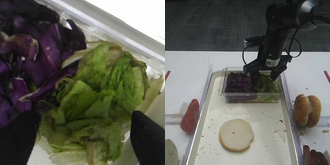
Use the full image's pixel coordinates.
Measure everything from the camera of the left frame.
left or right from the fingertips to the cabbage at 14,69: Left.
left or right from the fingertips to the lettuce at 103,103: Right.
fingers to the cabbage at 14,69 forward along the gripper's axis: 39 mm.
